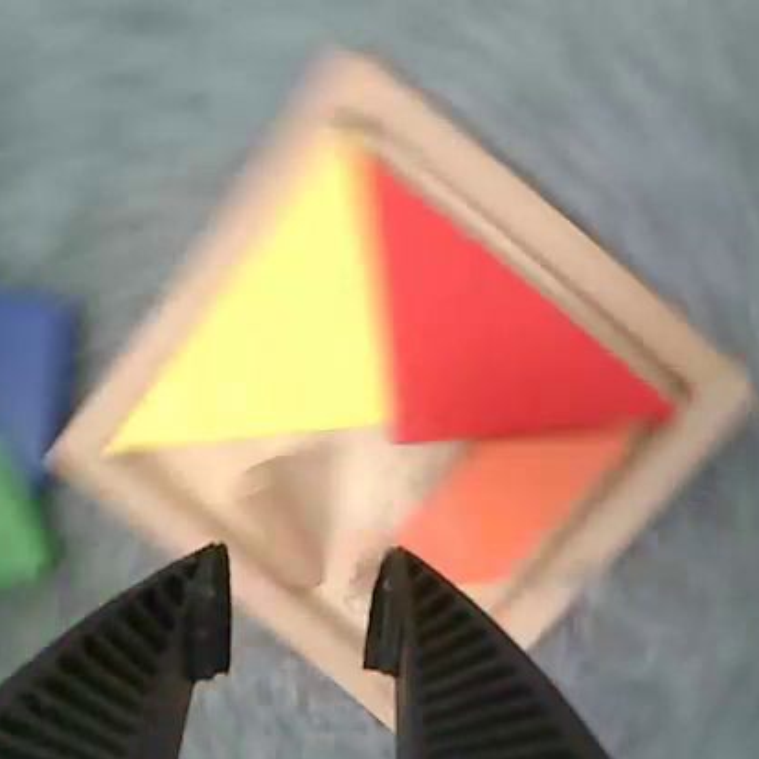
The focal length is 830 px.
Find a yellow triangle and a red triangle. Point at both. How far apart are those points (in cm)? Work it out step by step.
Yellow triangle: at (276, 340), depth ≈ 20.1 cm
Red triangle: at (476, 340), depth ≈ 19.6 cm
Offset across the image ≈ 4.8 cm
Depth offset = 20.1 - 19.6 = 0.5 cm
Total distance = sqrt(offset across the image^2 + depth offset^2) = sqrt(4.8^2 + 0.5^2) = 4.8 cm
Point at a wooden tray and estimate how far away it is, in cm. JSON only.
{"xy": [717, 397], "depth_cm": 19.7}
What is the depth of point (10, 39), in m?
0.196
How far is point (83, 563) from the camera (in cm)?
21.5
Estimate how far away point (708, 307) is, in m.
0.202
